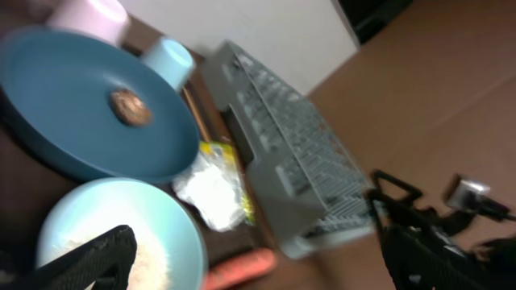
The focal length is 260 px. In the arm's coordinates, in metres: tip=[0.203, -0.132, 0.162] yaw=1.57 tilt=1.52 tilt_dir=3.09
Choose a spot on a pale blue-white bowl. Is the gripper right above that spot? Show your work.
Pale blue-white bowl: at (114, 200)
Going straight down, the gripper lands: below the picture
Gap right in the picture ≈ -0.033 m
Gap up in the picture ≈ 0.098 m
Picture right, in the arm's axes = (cos(yaw), sin(yaw)) = (cos(1.57), sin(1.57)) = (0.001, 1.000)
Picture up, in the arm's axes = (-sin(yaw), cos(yaw)) = (-1.000, 0.001)
Move = gap right × picture right + gap up × picture up = -0.033 × (0.001, 1.000) + 0.098 × (-1.000, 0.001) = (-0.098, -0.033) m
New position = tip + move = (0.203, -0.132) + (-0.098, -0.033) = (0.105, -0.165) m
Length of the move = √((-0.098)² + (-0.033)²) = 0.103 m
Lined up (within 0.02 m)? 0.103 ≥ 0.02, so no
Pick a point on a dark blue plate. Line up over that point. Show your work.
Dark blue plate: at (63, 69)
Going straight down, the gripper lands: below the picture
Gap right in the picture ≈ -0.155 m
Gap up in the picture ≈ 0.224 m
Picture right, in the arm's axes = (cos(yaw), sin(yaw)) = (cos(1.57), sin(1.57)) = (0.001, 1.000)
Picture up, in the arm's axes = (-sin(yaw), cos(yaw)) = (-1.000, 0.001)
Move = gap right × picture right + gap up × picture up = -0.155 × (0.001, 1.000) + 0.224 × (-1.000, 0.001) = (-0.224, -0.155) m
New position = tip + move = (0.203, -0.132) + (-0.224, -0.155) = (-0.021, -0.287) m
Length of the move = √((-0.224)² + (-0.155)²) = 0.272 m
Lined up before moving (within 0.02 m)? 0.272 ≥ 0.02, so no
